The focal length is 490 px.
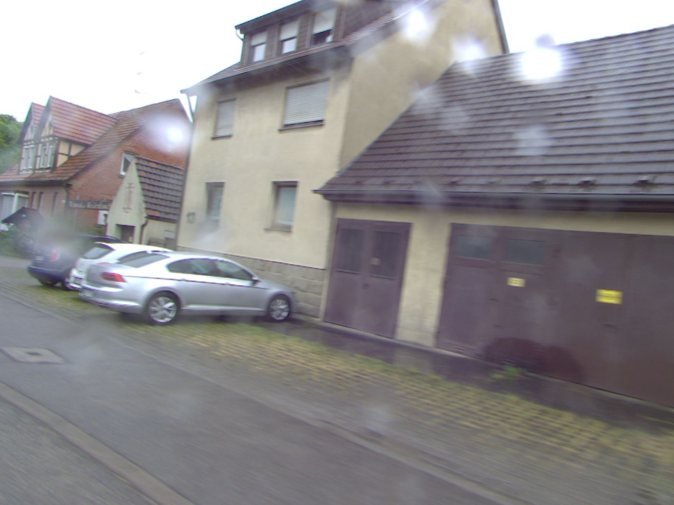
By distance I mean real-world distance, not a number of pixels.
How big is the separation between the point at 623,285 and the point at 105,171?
27379 mm

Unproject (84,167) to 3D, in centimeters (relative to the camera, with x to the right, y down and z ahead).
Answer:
(-1320, -428, 2733)

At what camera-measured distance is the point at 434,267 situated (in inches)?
407

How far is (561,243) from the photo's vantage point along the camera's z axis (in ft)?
27.6

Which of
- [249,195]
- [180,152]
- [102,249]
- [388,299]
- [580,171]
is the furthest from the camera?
[180,152]

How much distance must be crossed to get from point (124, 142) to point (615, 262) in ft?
90.0

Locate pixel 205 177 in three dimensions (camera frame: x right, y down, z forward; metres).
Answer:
(-4.50, -2.49, 17.47)

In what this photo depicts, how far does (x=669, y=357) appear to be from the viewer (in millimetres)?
7016

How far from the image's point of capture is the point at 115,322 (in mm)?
9816

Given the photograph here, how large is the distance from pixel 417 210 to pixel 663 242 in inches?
194

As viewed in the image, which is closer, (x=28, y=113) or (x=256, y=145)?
(x=256, y=145)

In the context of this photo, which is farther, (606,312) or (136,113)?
(136,113)

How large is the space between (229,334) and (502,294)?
5363 millimetres

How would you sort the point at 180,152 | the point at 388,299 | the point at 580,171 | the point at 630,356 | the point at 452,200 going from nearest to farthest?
the point at 630,356
the point at 580,171
the point at 452,200
the point at 388,299
the point at 180,152

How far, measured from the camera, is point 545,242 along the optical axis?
28.3 ft

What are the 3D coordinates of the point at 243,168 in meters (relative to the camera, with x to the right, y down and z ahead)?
(-2.91, -2.56, 15.86)

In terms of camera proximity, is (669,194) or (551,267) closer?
(669,194)

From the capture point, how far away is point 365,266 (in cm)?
1171

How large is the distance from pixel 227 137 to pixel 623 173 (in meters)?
12.5

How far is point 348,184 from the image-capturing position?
12.1m

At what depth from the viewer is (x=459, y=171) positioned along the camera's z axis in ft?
33.5

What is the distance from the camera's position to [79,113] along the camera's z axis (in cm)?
3206

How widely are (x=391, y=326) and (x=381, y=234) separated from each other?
2.14 meters
